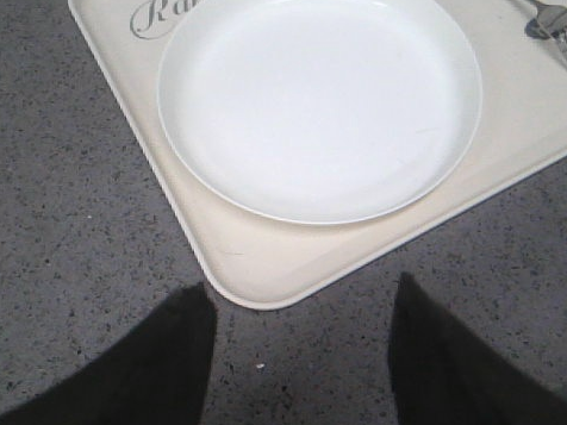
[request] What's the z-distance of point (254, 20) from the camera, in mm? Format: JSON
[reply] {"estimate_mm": 372}
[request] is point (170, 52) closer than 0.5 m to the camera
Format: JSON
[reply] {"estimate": true}
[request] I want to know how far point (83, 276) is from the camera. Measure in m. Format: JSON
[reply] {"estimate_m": 0.306}
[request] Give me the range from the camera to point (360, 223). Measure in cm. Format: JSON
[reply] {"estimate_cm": 31.4}
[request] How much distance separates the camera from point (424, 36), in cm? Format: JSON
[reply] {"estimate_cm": 35.8}
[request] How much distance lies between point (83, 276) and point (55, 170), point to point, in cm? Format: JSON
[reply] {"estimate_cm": 6.8}
